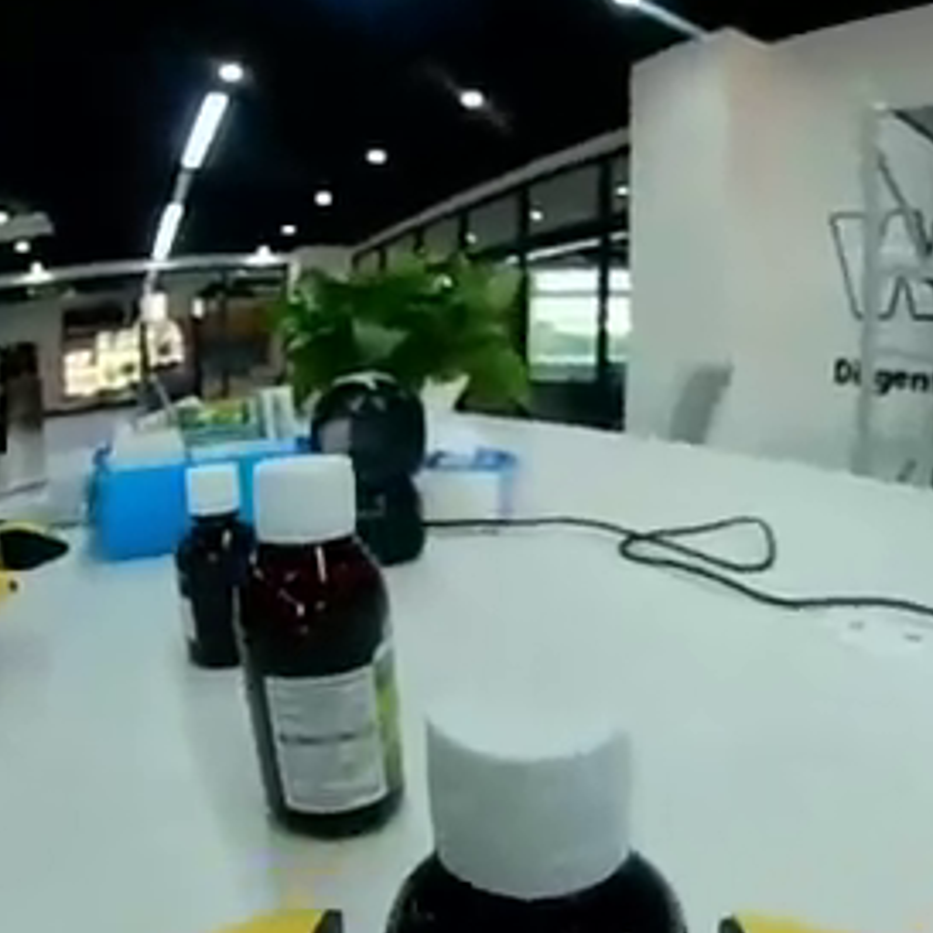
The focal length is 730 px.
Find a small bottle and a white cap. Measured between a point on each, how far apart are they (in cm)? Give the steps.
Small bottle: pixel (210, 555), depth ≈ 32.4 cm
White cap: pixel (531, 784), depth ≈ 8.3 cm
Offset in the image plane ≈ 16.9 cm
Depth offset = 32.4 - 8.3 = 24.1 cm
Distance = sqrt(offset in the image plane^2 + depth offset^2) = sqrt(16.9^2 + 24.1^2) = 29.4 cm
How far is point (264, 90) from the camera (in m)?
3.423
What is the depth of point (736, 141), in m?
2.558
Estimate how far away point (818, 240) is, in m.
2.571
